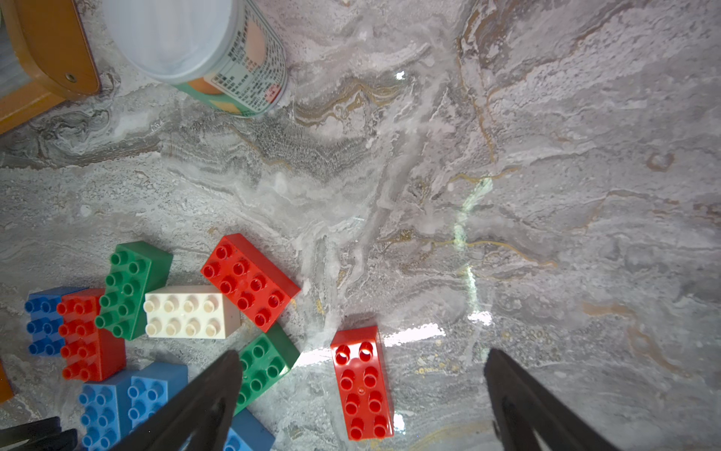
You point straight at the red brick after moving 0 centimeters to the right and 8 centimeters down.
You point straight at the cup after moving 7 centimeters to the left and 10 centimeters up.
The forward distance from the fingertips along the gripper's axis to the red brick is 4 centimeters.
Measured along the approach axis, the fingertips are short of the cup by 8 centimeters.
